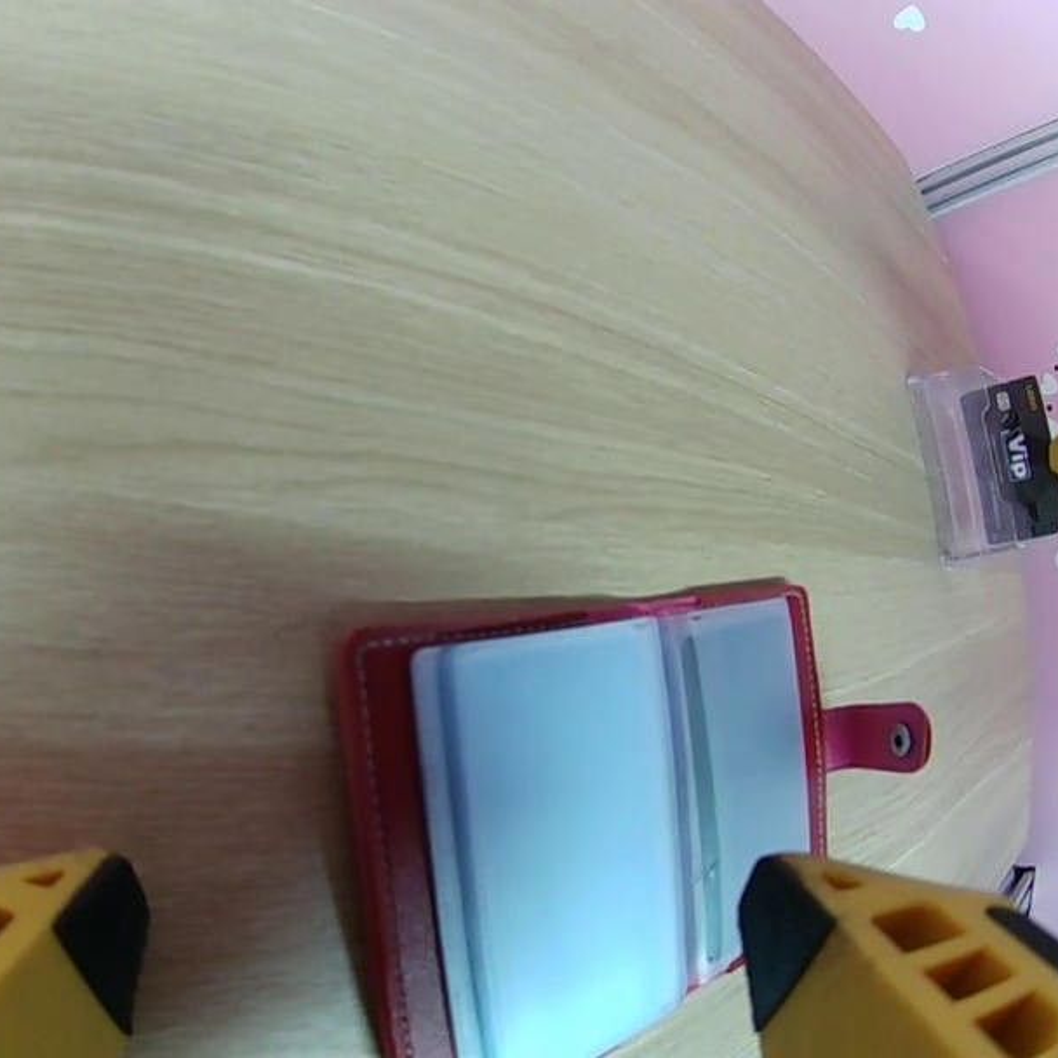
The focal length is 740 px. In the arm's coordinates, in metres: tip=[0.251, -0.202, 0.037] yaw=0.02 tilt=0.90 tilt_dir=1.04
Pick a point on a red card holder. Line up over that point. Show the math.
Red card holder: pixel (860, 736)
Where the gripper would land: (338, 865)
Offset right in the picture ≈ 0.166 m
Offset up in the picture ≈ 0.016 m
Picture right, in the arm's axes = (cos(yaw), sin(yaw)) = (cos(0.02), sin(0.02)) = (1.000, 0.020)
Picture up, in the arm's axes = (-sin(yaw), cos(yaw)) = (-0.020, 1.000)
Move = offset right × picture right + offset up × picture up = 0.166 × (1.000, 0.020) + 0.016 × (-0.020, 1.000) = (0.166, 0.019) m
Target = tip + move = (0.251, -0.202) + (0.166, 0.019) = (0.417, -0.183) m
Length of the move = √(0.166² + 0.019²) = 0.167 m
Lined up already (within 0.02 m)? 0.167 ≥ 0.02, so no
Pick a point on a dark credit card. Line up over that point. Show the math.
Dark credit card: pixel (1004, 416)
Where the gripper would land: (338, 865)
Offset right in the picture ≈ 0.342 m
Offset up in the picture ≈ 0.164 m
Picture right, in the arm's axes = (cos(yaw), sin(yaw)) = (cos(0.02), sin(0.02)) = (1.000, 0.020)
Picture up, in the arm's axes = (-sin(yaw), cos(yaw)) = (-0.020, 1.000)
Move = offset right × picture right + offset up × picture up = 0.342 × (1.000, 0.020) + 0.164 × (-0.020, 1.000) = (0.339, 0.171) m
Target = tip + move = (0.251, -0.202) + (0.339, 0.171) = (0.590, -0.031) m
Length of the move = √(0.339² + 0.171²) = 0.380 m
Lined up already (within 0.02 m)? 0.380 ≥ 0.02, so no
